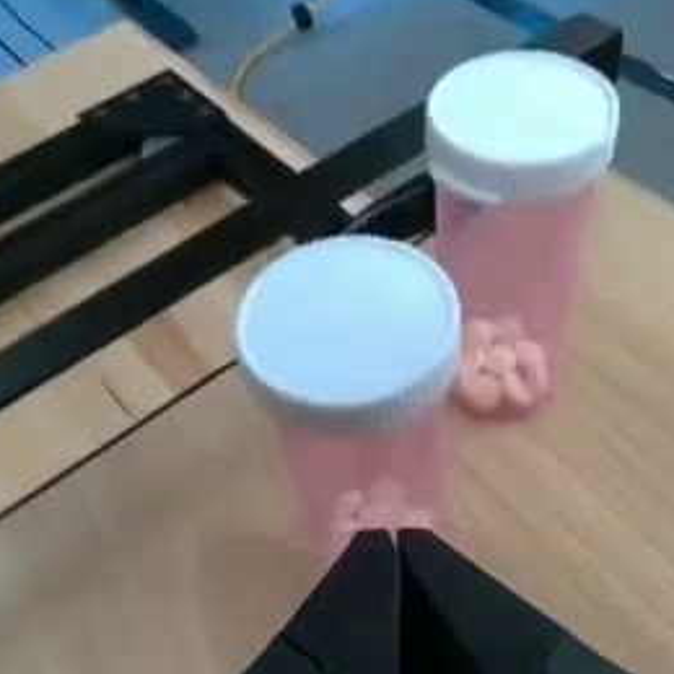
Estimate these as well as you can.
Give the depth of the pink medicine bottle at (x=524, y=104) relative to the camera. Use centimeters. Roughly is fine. 11 centimeters
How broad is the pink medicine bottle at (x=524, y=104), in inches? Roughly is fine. 1 inch
